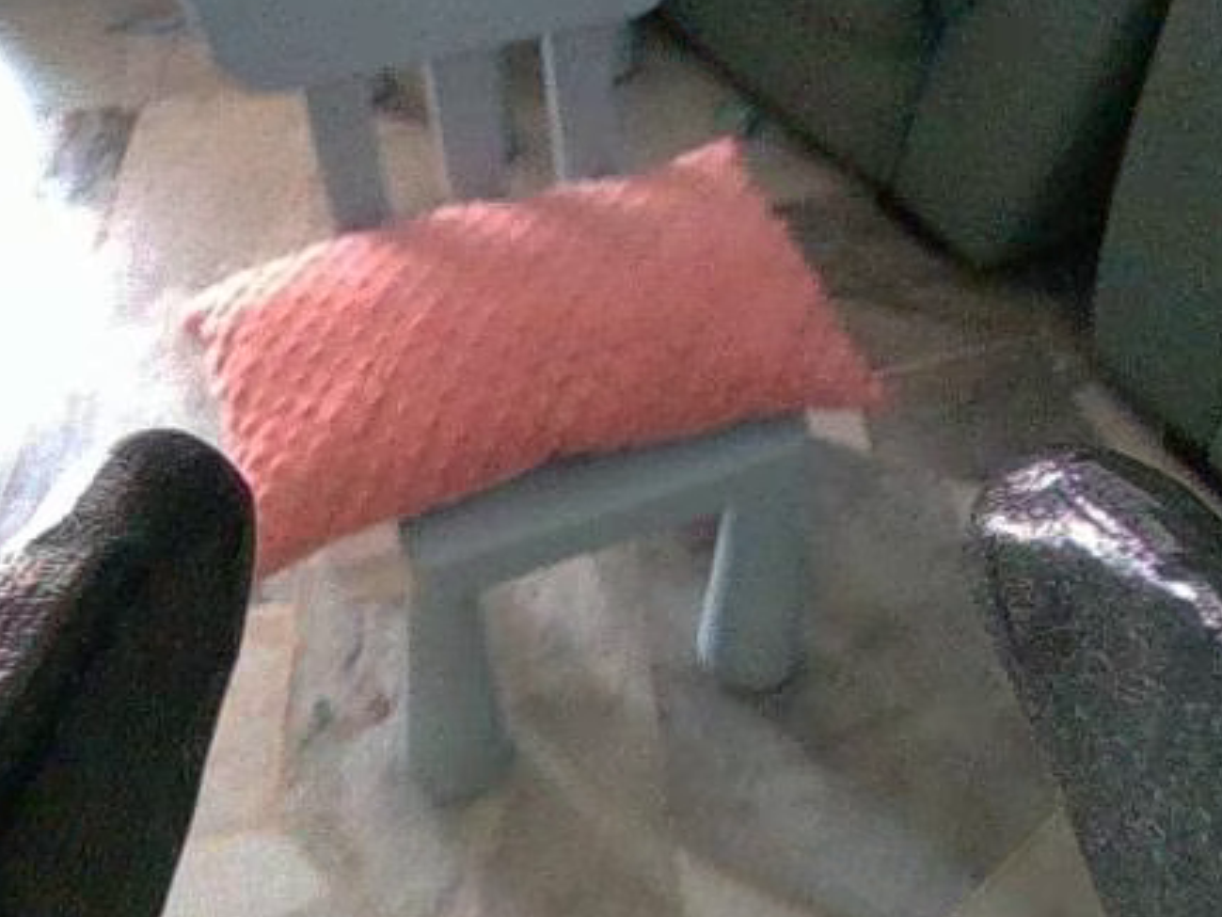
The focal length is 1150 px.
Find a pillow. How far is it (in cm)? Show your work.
Pixel: (399, 368)
Edge pixels: (223, 426), (805, 264)
Apparent size = √((805 - 223)² + (426 - 264)²) = 604 px
Actual size ≈ 40.7 cm
Distance = focal length × actual size / apparent size = 1150 × 40.7 / 604 = 77.5 cm
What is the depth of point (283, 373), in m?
0.749
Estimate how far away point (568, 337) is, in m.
0.735
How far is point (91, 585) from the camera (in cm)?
7.4
